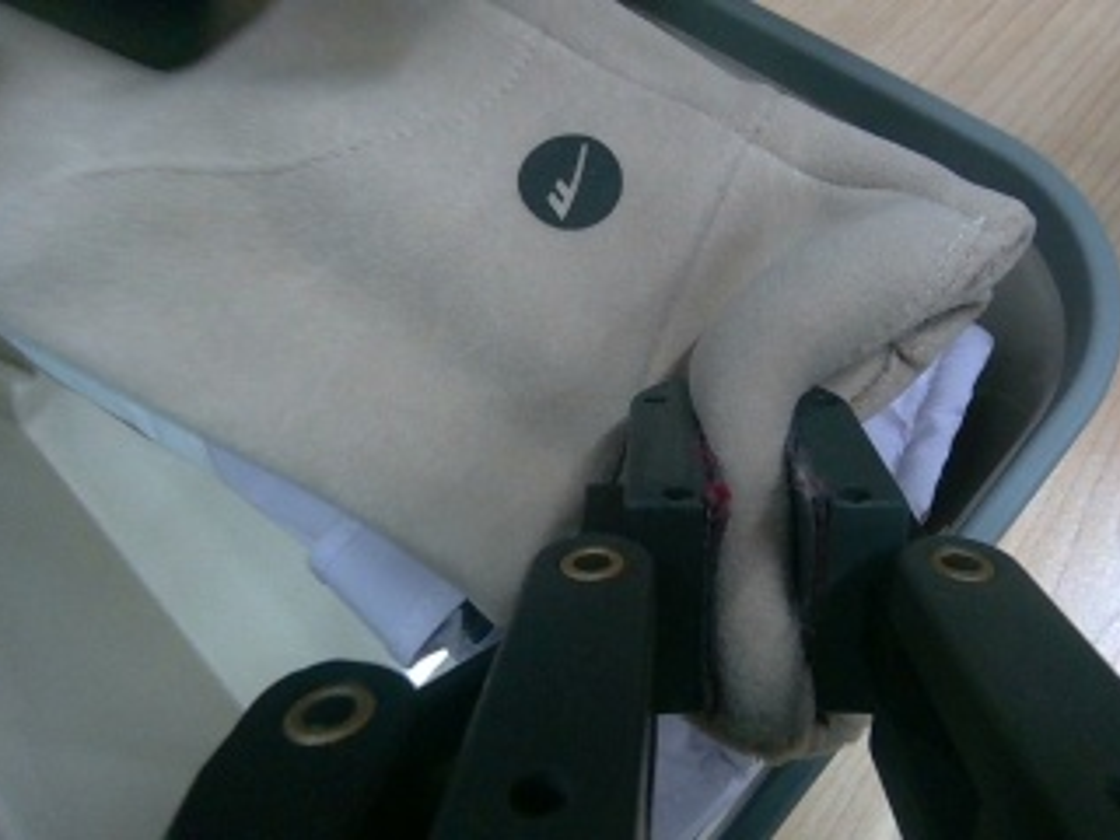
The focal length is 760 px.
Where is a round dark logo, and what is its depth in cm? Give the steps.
Pixel: (572, 166)
Endpoints: (519, 183), (621, 183)
Apparent size = 621 − 519 = 102 px
Physical size ≈ 1.6 cm
Distance from the camera = focal length × physical size / apparent size = 760 × 1.6 / 102 = 11.9 cm
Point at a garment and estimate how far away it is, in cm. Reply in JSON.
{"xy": [379, 236], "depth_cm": 11.2}
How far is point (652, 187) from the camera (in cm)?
11.9
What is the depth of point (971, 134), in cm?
12.7
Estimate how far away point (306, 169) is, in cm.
11.4
